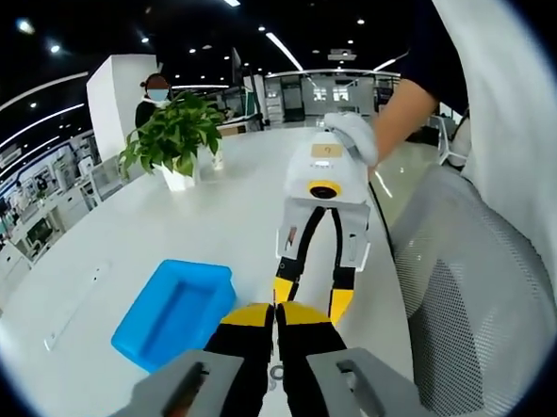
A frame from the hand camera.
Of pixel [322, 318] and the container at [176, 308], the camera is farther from the container at [176, 308].
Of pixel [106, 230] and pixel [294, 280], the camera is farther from pixel [106, 230].
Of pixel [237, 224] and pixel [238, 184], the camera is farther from pixel [238, 184].
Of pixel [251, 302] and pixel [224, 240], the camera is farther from pixel [224, 240].
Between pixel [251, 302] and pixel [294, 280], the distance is 4.0 inches.
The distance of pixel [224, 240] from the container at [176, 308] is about 6.7 inches.
